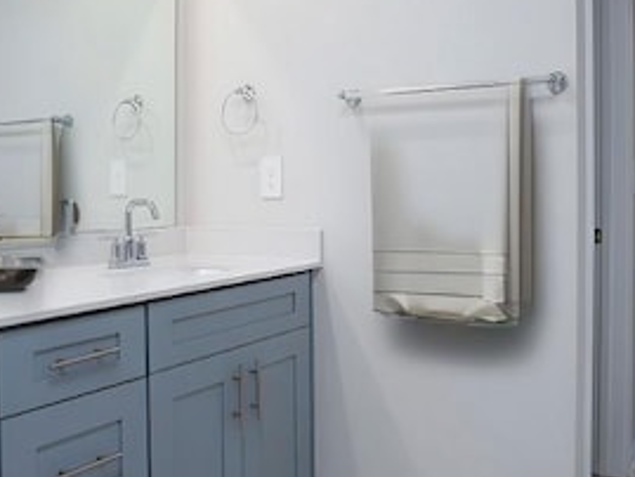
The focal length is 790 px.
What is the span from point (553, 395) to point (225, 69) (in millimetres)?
1454

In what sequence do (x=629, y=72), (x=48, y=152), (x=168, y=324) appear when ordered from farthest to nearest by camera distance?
(x=629, y=72) > (x=48, y=152) > (x=168, y=324)

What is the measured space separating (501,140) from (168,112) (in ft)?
3.88

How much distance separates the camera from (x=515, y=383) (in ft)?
7.13

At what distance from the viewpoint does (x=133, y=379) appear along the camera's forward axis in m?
1.86

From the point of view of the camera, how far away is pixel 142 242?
2.49m

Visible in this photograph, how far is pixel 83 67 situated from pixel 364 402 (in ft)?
4.43

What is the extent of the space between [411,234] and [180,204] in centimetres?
91

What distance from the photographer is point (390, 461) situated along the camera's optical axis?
2396 millimetres

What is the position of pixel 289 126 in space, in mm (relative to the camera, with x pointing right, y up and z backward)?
(-91, 365, -2506)

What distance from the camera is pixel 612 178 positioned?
9.44 ft

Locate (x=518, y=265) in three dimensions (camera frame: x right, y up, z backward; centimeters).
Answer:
(52, -7, -205)

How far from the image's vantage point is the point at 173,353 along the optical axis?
6.45 ft

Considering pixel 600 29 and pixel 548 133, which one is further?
pixel 600 29

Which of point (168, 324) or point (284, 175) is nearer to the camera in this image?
point (168, 324)

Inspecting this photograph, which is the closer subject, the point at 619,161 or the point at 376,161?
the point at 376,161

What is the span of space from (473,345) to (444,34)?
2.90 ft

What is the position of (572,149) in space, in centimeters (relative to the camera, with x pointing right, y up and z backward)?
(67, 24, -204)

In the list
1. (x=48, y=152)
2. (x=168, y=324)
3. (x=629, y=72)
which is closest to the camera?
(x=168, y=324)

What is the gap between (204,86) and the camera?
2691 millimetres

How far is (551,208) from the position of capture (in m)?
2.09

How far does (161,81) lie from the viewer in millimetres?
2650

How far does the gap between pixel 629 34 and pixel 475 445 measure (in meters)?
1.61
